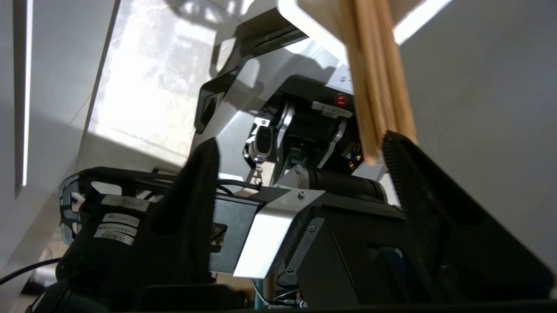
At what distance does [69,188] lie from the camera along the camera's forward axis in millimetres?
332

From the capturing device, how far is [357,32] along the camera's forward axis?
6.68 inches

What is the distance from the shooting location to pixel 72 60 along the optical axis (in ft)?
1.782

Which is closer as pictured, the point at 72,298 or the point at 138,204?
the point at 72,298

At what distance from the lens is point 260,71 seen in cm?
56.3

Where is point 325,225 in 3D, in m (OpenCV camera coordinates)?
(0.069, 0.096, 0.387)

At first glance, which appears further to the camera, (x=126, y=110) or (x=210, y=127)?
(x=126, y=110)

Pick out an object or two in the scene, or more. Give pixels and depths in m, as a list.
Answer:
- wooden chopsticks (376, 82): 0.156 m

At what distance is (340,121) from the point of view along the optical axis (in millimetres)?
721

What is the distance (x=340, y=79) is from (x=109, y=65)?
0.673 meters

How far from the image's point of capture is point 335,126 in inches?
28.77

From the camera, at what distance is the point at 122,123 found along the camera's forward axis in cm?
97.3

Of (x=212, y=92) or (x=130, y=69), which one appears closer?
(x=212, y=92)

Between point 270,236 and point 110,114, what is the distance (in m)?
0.819

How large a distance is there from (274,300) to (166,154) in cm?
77.5

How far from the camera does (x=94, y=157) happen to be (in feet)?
3.631

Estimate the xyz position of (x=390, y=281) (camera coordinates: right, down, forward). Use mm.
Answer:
(145, 159, 348)

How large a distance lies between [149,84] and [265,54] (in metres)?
0.486
